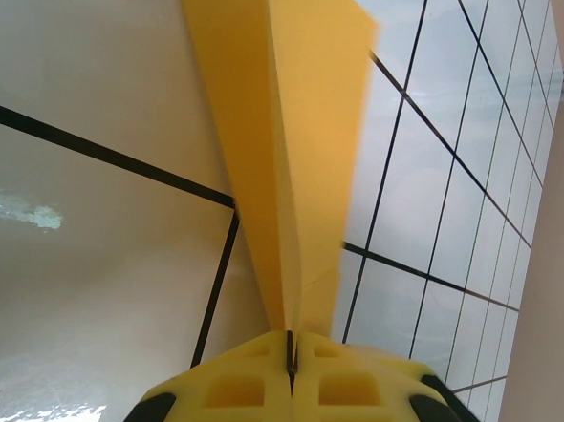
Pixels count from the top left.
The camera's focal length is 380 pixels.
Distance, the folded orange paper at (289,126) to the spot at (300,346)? 101 mm
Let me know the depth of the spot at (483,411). 474 mm
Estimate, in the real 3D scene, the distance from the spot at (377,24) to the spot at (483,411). 495 mm
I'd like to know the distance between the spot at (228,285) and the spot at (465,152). 258 mm
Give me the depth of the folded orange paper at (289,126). 158 mm
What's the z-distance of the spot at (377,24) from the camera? 199 mm
